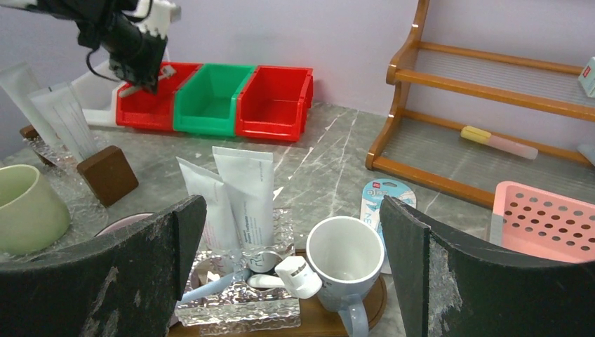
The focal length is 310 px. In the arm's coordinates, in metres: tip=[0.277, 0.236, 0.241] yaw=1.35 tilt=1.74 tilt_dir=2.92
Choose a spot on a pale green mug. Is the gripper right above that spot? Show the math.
Pale green mug: pixel (34, 210)
Going straight down, the gripper lands at: (294, 262)
Error right in the image ~ -0.328 m
Error up in the image ~ 0.144 m
Image right, in the arm's axes = (cos(yaw), sin(yaw)) = (cos(1.35), sin(1.35)) = (0.219, 0.976)
Image up, in the arm's axes = (-sin(yaw), cos(yaw)) = (-0.976, 0.219)
Move = error right * image right + error up * image up = -0.328 * (0.219, 0.976) + 0.144 * (-0.976, 0.219) = (-0.212, -0.289) m
Target = tip + move = (0.277, 0.236) + (-0.212, -0.289) = (0.065, -0.053) m
Length of the move = sqrt((-0.212)**2 + (-0.289)**2) = 0.358 m
Lined up (within 0.02 m)? 0.358 >= 0.02, so no
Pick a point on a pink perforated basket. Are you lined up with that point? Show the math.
Pink perforated basket: pixel (546, 220)
Going straight down, the gripper lands at: (294, 262)
Error right in the image ~ 0.299 m
Error up in the image ~ 0.141 m
Image right, in the arm's axes = (cos(yaw), sin(yaw)) = (cos(1.35), sin(1.35)) = (0.219, 0.976)
Image up, in the arm's axes = (-sin(yaw), cos(yaw)) = (-0.976, 0.219)
Move = error right * image right + error up * image up = 0.299 * (0.219, 0.976) + 0.141 * (-0.976, 0.219) = (-0.072, 0.323) m
Target = tip + move = (0.277, 0.236) + (-0.072, 0.323) = (0.205, 0.559) m
Length of the move = sqrt((-0.072)**2 + 0.323**2) = 0.331 m
Lined up (within 0.02 m)? 0.331 >= 0.02, so no
